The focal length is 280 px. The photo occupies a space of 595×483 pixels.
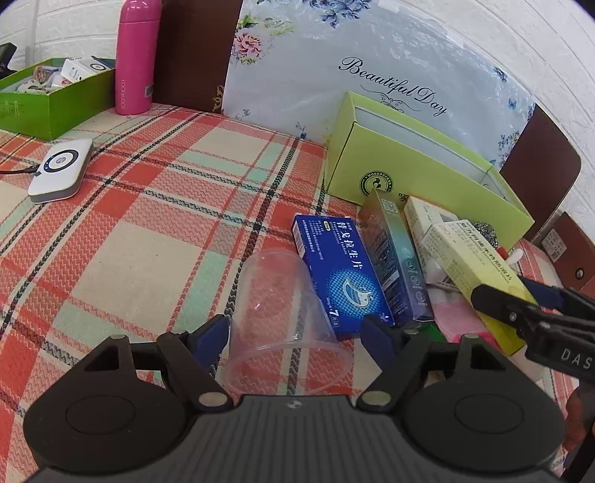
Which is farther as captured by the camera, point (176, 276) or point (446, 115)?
point (446, 115)

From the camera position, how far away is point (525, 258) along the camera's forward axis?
36.9 cm

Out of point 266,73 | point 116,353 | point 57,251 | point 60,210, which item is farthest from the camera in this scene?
point 266,73

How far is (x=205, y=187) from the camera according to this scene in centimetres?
24.9

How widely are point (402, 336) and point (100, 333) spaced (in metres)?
0.168

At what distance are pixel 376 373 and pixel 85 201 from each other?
0.911 feet

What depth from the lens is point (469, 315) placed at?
18.0 centimetres

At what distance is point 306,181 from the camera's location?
301mm

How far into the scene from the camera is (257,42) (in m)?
0.300

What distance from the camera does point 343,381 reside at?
6.52 inches

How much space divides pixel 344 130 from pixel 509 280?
0.219 metres

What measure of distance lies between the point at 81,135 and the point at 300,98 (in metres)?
0.311

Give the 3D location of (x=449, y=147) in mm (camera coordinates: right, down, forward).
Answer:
(245, -164, 363)

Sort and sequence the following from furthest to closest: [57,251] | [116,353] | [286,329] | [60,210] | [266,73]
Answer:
[266,73] → [60,210] → [57,251] → [286,329] → [116,353]

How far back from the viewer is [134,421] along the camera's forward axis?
4.6 cm

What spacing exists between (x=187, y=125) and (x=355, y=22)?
0.883 ft

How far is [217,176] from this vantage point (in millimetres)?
265

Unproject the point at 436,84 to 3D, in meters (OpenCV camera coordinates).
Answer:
(0.206, -0.241, 0.306)

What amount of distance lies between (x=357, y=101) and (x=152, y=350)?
39.0 cm

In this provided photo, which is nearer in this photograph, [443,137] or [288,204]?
[288,204]

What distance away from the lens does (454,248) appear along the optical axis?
0.594 ft

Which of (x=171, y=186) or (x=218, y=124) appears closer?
(x=171, y=186)

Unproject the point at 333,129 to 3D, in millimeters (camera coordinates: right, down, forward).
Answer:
(60, -182, 382)
